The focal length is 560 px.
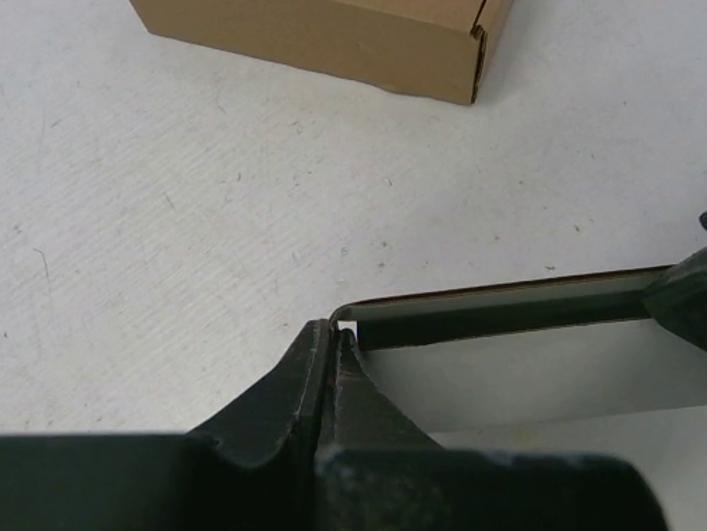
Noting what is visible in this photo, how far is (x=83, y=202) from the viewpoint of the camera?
0.890 ft

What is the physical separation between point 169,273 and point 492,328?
0.545 feet

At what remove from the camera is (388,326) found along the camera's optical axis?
142 millimetres

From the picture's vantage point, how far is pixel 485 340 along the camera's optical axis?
0.141m

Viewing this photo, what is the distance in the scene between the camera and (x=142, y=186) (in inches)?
10.62

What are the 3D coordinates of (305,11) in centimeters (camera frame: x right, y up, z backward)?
(-2.0, 10.8, -23.7)

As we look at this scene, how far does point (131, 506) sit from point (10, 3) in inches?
14.82

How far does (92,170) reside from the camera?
0.276 metres

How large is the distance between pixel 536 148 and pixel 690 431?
0.432ft

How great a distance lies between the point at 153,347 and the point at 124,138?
0.110 m

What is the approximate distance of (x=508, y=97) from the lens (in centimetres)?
25.8

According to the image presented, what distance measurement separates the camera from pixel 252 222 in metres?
0.257

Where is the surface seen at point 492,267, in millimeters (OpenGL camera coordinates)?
(59, -1, -236)

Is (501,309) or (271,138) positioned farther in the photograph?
(271,138)

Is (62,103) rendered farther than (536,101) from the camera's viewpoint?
Yes

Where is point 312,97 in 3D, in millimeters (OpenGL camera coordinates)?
(-20, 82, -272)

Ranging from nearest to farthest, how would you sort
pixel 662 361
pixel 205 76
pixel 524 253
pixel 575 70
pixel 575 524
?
1. pixel 575 524
2. pixel 662 361
3. pixel 524 253
4. pixel 575 70
5. pixel 205 76

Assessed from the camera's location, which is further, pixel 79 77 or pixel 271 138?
pixel 79 77

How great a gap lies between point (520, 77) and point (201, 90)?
0.157 meters

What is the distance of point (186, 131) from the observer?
0.903ft

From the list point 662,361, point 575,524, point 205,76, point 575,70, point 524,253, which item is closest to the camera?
point 575,524

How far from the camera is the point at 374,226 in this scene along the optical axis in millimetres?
249

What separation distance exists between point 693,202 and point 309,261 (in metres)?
0.166
